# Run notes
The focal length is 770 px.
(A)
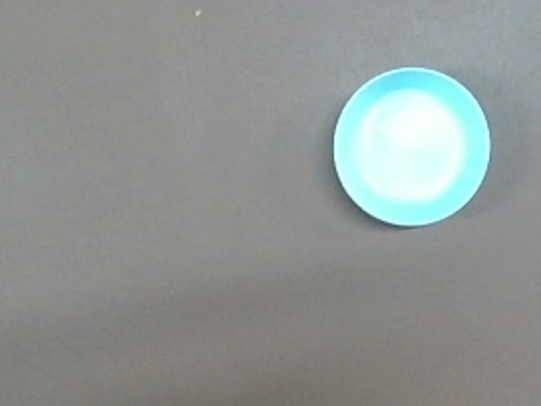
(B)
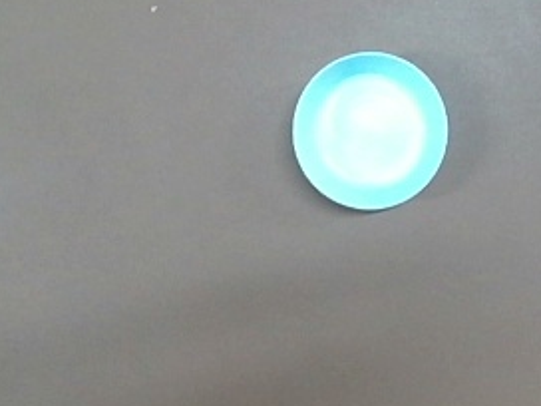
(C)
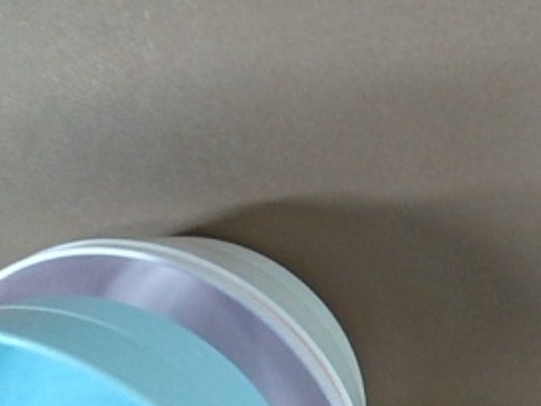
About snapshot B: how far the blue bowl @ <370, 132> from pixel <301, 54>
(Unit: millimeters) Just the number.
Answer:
84
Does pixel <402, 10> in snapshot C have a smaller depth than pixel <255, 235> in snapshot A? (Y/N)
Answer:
Y
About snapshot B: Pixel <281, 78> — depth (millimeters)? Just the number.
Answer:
646
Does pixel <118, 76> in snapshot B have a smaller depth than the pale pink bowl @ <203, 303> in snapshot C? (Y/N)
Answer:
N
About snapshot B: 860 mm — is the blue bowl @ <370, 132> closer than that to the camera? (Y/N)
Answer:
Y
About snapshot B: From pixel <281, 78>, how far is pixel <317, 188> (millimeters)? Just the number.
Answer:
95
